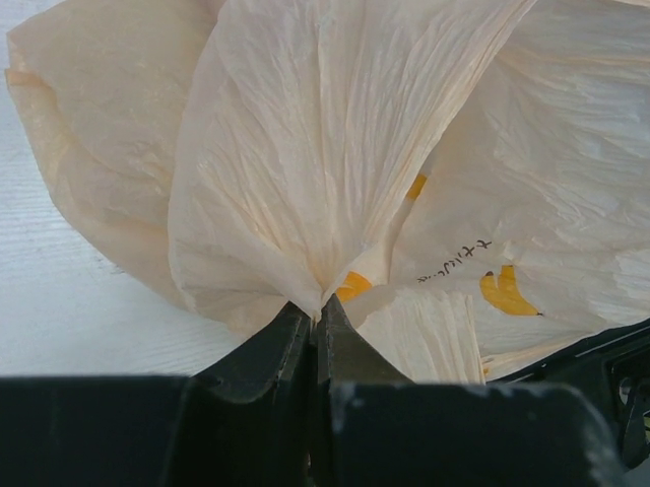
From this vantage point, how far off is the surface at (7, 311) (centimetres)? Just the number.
25.8
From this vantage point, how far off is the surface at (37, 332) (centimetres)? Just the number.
26.4
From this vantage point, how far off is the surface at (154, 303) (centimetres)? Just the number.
29.1
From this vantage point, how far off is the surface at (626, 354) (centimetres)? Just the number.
48.6
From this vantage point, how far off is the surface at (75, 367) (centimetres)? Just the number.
27.1
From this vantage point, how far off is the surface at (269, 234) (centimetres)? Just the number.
14.0
